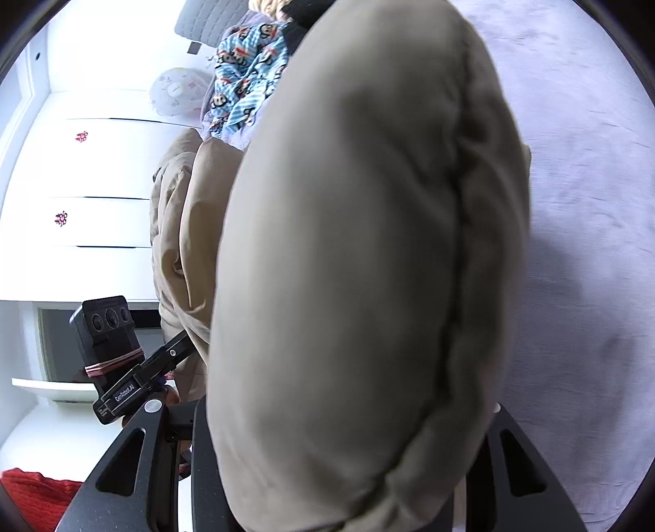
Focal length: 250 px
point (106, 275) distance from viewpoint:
50.6 inches
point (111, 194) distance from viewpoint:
51.9 inches
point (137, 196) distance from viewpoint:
57.7 inches
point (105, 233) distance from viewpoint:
50.8 inches
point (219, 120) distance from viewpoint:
30.7 inches
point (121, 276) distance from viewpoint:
53.7 inches
